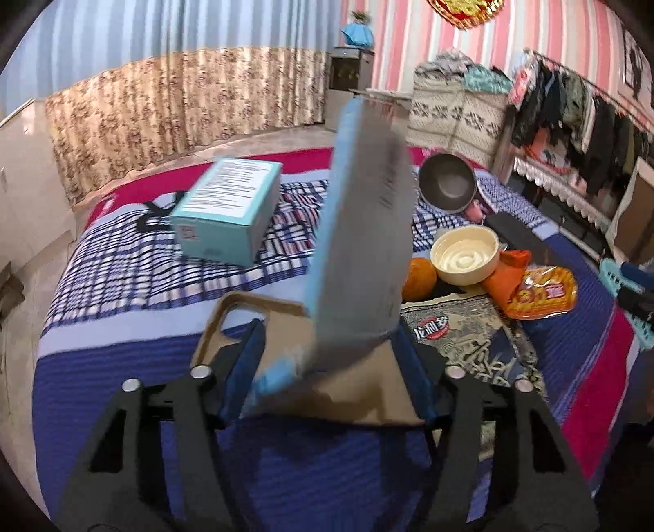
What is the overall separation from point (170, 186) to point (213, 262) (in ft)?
0.546

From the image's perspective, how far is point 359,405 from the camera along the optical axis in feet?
0.420

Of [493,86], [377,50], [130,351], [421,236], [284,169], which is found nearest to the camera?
[130,351]

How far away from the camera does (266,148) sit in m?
1.997

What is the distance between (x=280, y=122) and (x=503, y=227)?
8.795ft

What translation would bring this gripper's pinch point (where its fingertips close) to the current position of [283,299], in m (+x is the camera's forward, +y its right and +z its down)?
(0.044, -0.030, -0.007)

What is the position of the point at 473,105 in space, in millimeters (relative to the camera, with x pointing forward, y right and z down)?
(1419, 1123, -1181)

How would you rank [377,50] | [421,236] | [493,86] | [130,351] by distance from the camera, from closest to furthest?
[130,351], [421,236], [493,86], [377,50]

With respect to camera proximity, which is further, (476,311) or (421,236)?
(421,236)

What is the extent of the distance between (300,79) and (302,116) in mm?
457

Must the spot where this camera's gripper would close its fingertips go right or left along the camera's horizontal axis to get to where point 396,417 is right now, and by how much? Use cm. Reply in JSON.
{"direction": "right", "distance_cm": 4.1}

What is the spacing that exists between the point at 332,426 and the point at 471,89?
2.116 metres

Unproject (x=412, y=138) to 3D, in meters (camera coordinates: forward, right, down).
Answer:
(1.929, 0.744, -1.055)

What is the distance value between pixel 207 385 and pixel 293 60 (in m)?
2.856

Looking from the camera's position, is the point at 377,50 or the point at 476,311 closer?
the point at 476,311

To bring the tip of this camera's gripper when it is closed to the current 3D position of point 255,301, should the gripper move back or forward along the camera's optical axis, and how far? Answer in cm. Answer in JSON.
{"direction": "forward", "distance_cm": 4.4}

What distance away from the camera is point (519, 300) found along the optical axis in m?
0.147

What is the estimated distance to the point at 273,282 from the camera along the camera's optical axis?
19.1 cm

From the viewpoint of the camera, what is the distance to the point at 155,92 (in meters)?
1.298

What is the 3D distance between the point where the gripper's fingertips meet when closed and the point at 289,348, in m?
0.041

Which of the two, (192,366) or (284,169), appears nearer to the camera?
(192,366)

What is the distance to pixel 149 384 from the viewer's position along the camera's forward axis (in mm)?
115

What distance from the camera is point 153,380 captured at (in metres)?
0.118

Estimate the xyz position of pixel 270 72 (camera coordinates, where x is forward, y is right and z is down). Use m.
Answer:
(1.951, -0.555, -1.850)

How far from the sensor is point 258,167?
0.232m

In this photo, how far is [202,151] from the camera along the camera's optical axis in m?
1.956

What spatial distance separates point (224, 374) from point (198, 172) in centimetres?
31.8
